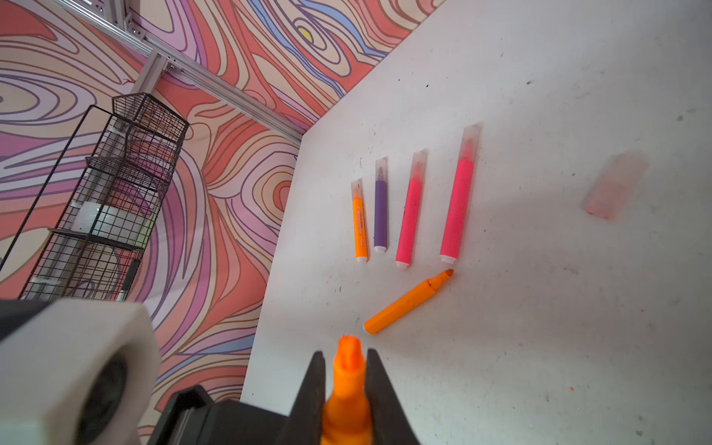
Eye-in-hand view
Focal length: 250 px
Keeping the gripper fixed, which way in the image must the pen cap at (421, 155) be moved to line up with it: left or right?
left
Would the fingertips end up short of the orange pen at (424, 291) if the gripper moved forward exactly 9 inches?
No
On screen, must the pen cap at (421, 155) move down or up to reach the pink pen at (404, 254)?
down
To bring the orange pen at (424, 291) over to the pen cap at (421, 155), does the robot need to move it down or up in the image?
up
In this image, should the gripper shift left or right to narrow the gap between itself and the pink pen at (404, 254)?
right
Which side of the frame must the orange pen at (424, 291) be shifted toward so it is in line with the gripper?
left
